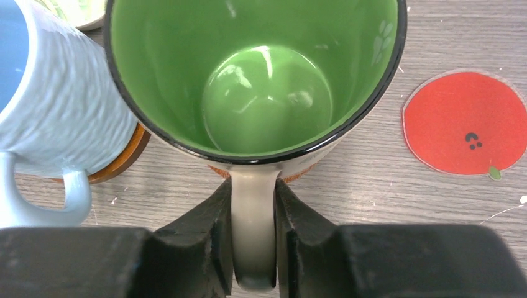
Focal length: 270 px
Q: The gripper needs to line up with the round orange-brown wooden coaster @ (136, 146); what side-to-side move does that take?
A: Estimate: 0.090 m to the left.
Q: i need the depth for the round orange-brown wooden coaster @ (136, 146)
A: 0.201 m or so.
